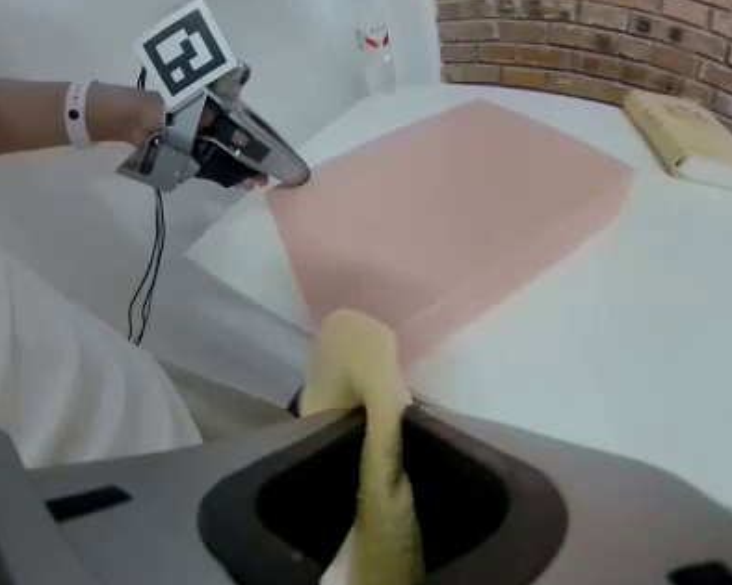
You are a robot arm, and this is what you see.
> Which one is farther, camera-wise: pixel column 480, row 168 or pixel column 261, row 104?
pixel column 261, row 104
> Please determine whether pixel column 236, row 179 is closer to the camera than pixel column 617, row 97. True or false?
true
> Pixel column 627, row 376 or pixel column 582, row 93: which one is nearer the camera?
pixel column 627, row 376
